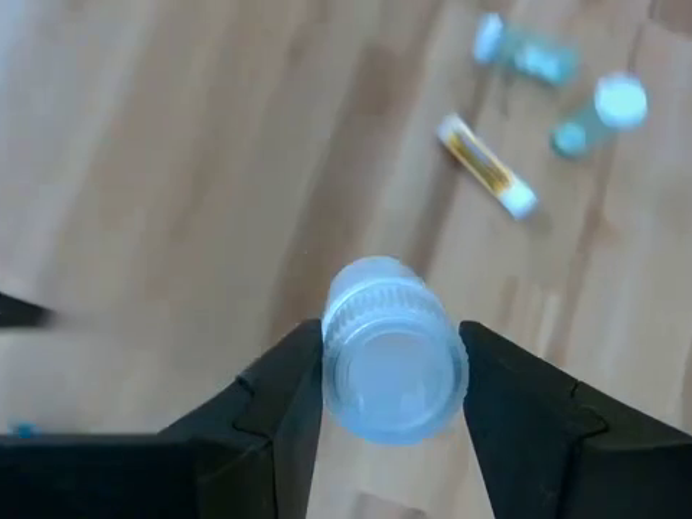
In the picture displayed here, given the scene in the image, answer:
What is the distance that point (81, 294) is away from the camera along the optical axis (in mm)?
279

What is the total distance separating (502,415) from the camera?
0.078 metres

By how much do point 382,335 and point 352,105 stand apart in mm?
240

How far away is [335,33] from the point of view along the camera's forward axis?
0.307 meters

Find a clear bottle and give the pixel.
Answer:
[389, 364]

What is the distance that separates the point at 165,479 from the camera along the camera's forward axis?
0.035 metres

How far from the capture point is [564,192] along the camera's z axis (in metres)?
0.306

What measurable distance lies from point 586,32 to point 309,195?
0.740 ft

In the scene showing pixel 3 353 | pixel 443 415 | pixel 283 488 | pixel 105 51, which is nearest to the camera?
pixel 283 488

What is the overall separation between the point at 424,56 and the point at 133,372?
27.1 centimetres

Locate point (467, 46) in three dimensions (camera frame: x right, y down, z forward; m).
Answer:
(0.082, -0.143, 0.313)

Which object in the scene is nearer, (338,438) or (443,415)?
(443,415)

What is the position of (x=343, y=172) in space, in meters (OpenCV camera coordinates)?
(-0.001, -0.055, 0.298)

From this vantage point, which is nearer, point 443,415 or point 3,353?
point 443,415

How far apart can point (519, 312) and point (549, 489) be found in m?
0.246

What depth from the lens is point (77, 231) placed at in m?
0.282

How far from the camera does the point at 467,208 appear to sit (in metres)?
0.300

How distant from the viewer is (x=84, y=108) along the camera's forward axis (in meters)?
0.290
